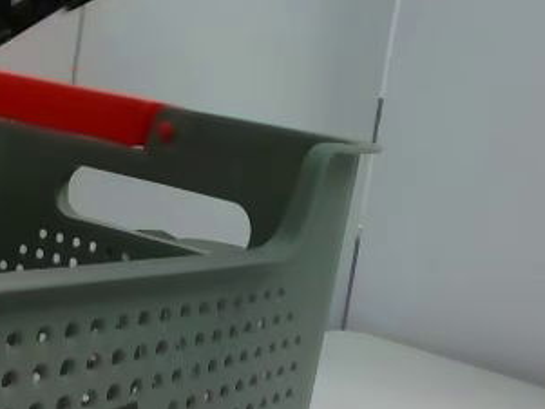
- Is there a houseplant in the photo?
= No, there is no houseplant in view.
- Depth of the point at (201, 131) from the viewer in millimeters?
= 496
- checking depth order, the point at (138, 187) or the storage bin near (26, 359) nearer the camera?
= storage bin near (26, 359)
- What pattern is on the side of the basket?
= The side has rows of small round holes.
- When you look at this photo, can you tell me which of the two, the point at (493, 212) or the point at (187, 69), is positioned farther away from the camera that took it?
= point at (493, 212)
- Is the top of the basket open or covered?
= Open at the top
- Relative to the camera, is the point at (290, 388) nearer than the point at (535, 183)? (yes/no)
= Yes.
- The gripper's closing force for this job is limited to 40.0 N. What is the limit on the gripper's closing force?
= 40.0 N
